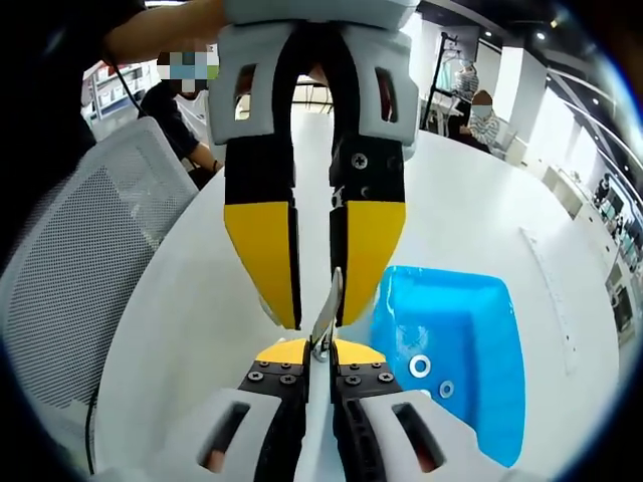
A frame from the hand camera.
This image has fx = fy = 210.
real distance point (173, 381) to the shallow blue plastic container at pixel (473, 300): 271 millimeters
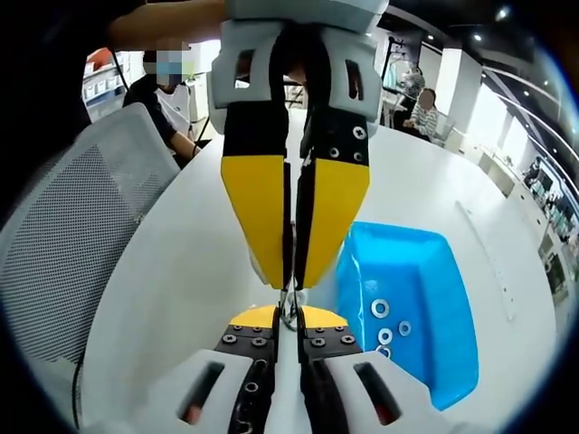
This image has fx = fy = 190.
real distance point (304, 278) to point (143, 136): 321 millimeters
